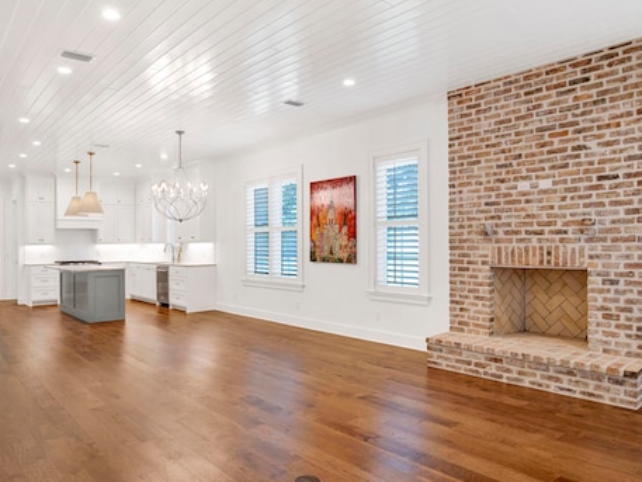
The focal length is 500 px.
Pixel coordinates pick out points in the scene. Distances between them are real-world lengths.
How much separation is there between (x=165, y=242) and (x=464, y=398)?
28.9 feet

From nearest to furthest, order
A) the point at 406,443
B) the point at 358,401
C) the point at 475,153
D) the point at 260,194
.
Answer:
the point at 406,443 → the point at 358,401 → the point at 475,153 → the point at 260,194

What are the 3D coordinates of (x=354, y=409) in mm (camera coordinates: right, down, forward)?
(257, 1296, 3877)

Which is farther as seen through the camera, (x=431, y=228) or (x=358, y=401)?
(x=431, y=228)

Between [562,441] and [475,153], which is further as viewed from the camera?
[475,153]

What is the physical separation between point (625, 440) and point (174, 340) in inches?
201

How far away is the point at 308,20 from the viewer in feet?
12.0

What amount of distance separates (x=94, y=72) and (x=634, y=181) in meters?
4.78

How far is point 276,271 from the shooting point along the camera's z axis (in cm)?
805

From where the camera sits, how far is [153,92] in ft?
17.1

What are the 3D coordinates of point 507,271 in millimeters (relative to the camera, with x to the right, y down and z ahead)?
(1954, 324, 5302)

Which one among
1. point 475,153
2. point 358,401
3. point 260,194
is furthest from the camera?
point 260,194

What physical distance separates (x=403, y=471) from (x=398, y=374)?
2.05 meters

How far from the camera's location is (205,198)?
9379mm

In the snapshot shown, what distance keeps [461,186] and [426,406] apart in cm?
245

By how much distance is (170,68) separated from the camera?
178 inches

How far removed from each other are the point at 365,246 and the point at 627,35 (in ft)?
11.6

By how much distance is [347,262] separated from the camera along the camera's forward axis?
22.1 feet

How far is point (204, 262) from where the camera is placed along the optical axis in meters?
9.88

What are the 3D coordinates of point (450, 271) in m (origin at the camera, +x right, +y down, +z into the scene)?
(1.40, 0.33, 5.48)

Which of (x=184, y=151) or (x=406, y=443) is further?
(x=184, y=151)

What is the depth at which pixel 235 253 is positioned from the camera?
29.4ft

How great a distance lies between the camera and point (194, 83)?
497cm
